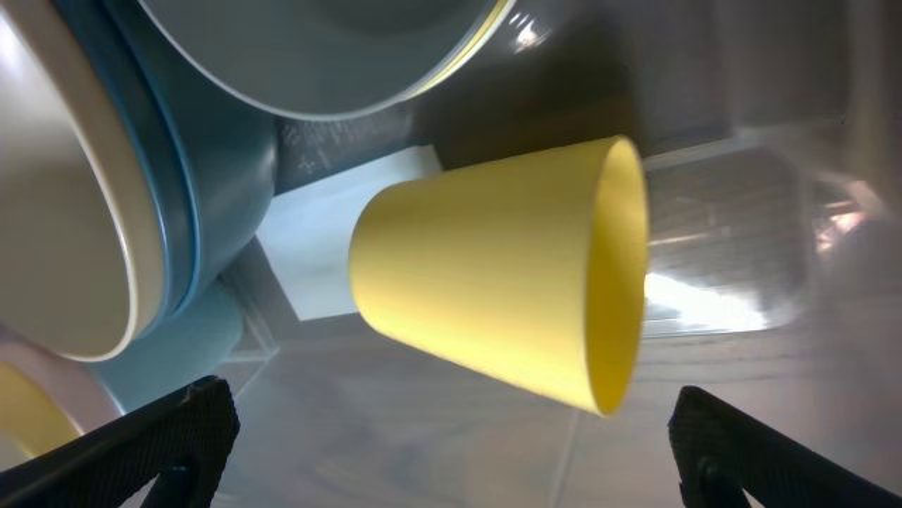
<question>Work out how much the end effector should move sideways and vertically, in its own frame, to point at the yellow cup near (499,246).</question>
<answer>Move 1.3 centimeters right and 2.4 centimeters up.</answer>
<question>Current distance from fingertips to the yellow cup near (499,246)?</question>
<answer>Looks like 4.4 centimeters.</answer>
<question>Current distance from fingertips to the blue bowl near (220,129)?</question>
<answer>Looks like 11.8 centimeters.</answer>
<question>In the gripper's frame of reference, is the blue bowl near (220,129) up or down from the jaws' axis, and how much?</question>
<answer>You'd move 4.6 centimeters up.</answer>
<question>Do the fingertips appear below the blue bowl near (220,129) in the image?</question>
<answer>Yes.</answer>
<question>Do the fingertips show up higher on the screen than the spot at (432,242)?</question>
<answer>No.</answer>
